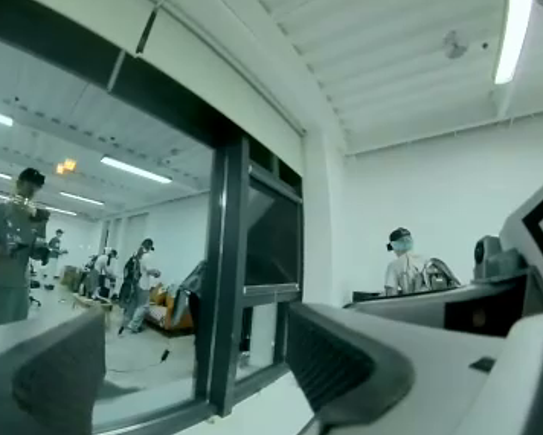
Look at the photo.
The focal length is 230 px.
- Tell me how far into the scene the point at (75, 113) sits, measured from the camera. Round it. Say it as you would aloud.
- one hundred eighty-two centimetres
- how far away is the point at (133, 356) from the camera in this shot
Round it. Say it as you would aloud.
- two hundred twenty centimetres
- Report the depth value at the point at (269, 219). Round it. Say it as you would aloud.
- one hundred sixty-four centimetres
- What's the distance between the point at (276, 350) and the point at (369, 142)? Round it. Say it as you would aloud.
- two hundred forty-one centimetres
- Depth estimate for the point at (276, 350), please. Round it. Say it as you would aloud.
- one hundred eighty-eight centimetres
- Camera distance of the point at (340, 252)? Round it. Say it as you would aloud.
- two hundred eleven centimetres
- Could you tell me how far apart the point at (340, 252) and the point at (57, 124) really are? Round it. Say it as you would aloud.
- three hundred fifty-seven centimetres
